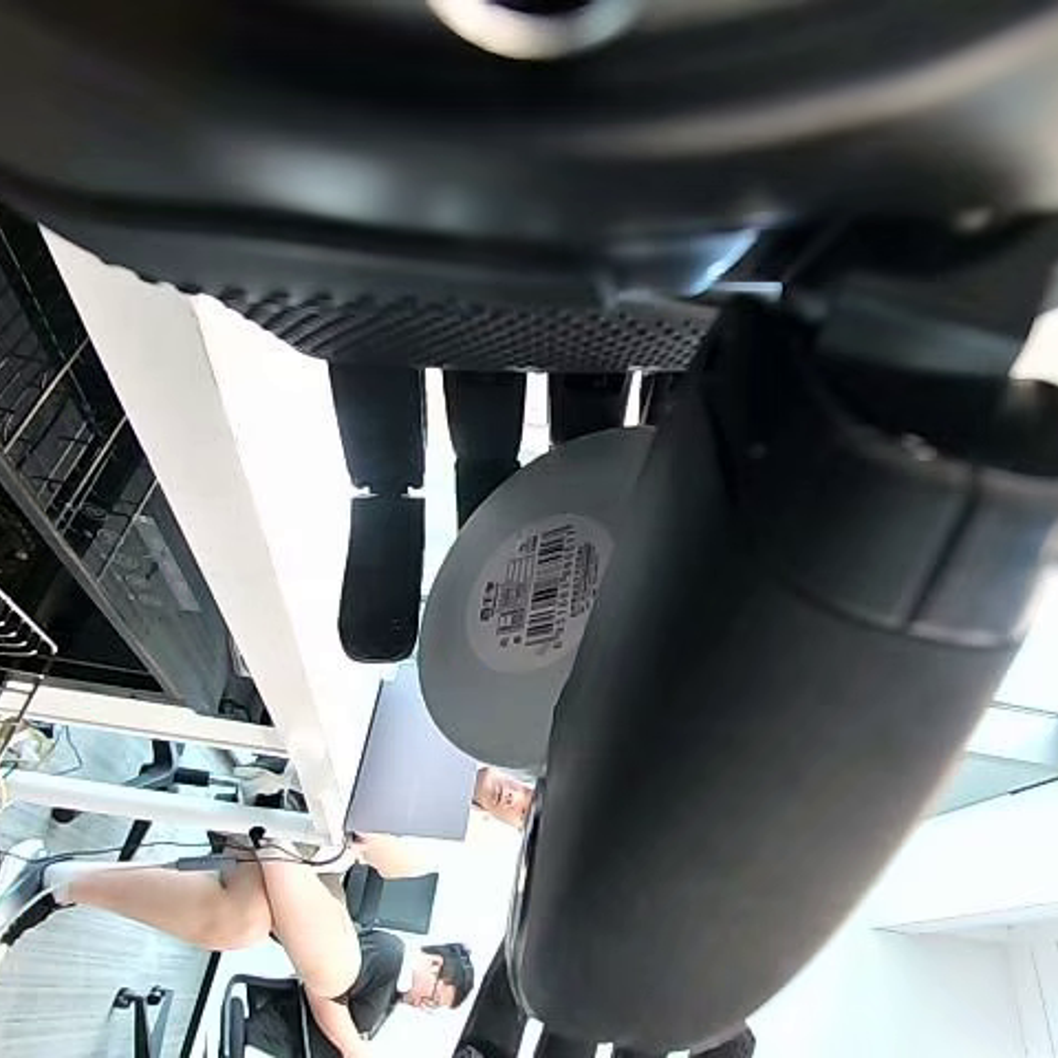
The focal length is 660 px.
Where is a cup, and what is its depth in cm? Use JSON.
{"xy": [525, 596], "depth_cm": 11.8}
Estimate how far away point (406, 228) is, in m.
0.048
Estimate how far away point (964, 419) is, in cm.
4.4
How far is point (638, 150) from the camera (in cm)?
4.1
